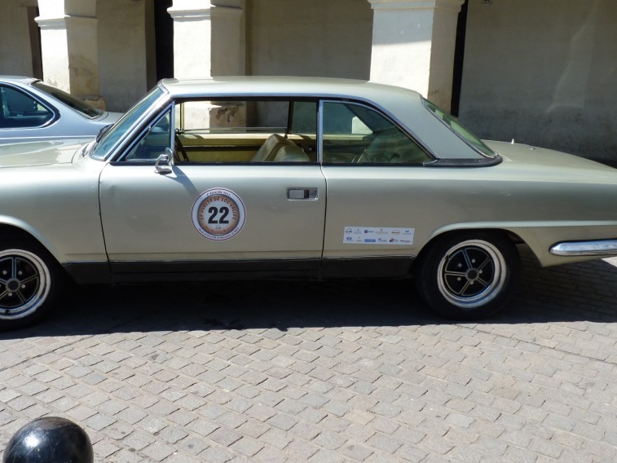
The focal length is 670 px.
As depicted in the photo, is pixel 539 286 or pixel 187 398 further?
pixel 539 286

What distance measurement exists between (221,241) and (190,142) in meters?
0.98

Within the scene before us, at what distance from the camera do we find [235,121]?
544 cm

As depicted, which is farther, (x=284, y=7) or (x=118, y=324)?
(x=284, y=7)

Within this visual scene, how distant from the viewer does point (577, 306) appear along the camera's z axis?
518cm

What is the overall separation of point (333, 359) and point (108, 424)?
4.65 feet

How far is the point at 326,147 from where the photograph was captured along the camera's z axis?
4511 mm

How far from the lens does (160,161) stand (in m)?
4.22

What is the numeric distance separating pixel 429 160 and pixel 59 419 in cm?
286

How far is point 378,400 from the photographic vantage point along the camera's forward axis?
144 inches

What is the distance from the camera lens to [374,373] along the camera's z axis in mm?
3961

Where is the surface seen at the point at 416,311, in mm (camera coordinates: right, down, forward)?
(776, 582, 4939)

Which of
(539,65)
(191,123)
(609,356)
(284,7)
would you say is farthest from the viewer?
(284,7)

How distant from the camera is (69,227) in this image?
418 centimetres

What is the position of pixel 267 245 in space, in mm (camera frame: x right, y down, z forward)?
(-268, 93, 4390)

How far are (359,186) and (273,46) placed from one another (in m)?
10.5

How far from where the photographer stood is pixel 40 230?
4.15m

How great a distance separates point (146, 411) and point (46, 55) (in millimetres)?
10841

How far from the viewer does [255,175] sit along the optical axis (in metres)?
4.32

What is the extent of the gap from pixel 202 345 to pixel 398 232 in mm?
1481

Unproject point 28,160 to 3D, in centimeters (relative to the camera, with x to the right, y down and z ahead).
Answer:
(-195, -50, 458)

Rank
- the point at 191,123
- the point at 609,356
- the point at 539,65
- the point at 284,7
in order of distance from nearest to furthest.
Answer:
1. the point at 609,356
2. the point at 191,123
3. the point at 539,65
4. the point at 284,7

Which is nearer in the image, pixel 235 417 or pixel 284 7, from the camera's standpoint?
pixel 235 417
